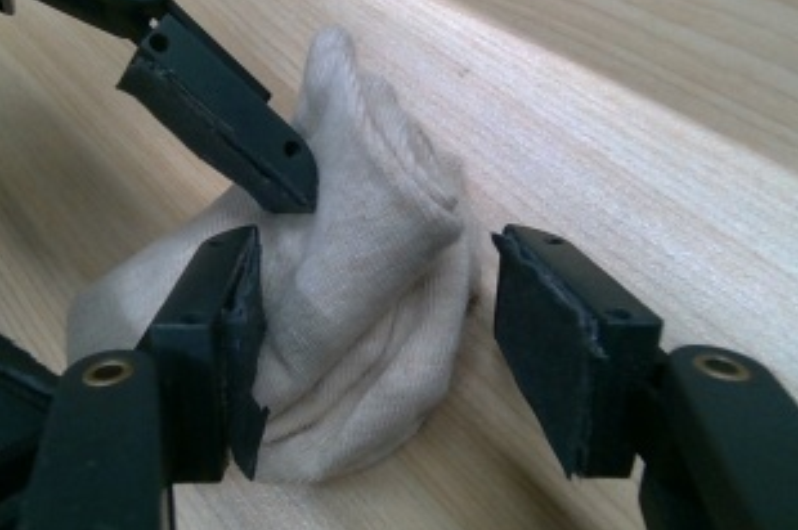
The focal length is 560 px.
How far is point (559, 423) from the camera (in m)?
0.07
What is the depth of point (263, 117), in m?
0.09
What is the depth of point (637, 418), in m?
0.06
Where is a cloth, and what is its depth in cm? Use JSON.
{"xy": [366, 261], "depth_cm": 8.5}
